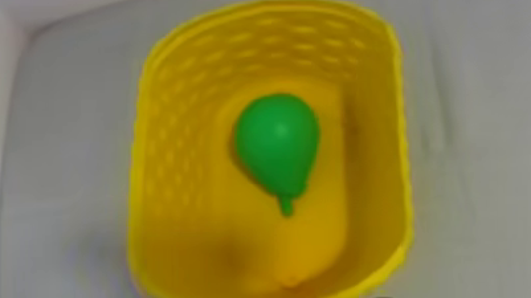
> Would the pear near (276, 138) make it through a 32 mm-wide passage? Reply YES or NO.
NO
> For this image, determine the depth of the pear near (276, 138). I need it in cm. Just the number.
38.4
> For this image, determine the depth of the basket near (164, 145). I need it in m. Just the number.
0.378
